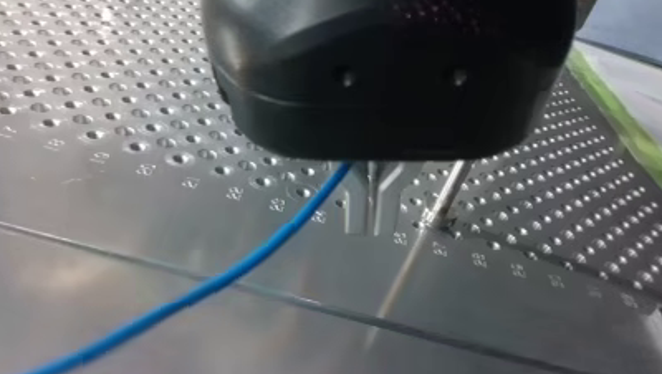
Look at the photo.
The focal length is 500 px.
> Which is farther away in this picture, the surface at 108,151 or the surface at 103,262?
The surface at 108,151
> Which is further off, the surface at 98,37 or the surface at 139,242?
The surface at 98,37
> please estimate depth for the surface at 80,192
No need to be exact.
Around 20 cm
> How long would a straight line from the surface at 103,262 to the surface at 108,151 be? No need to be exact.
Around 7 cm
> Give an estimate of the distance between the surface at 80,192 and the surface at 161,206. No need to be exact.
Around 3 cm
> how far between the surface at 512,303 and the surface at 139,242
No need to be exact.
Around 16 cm
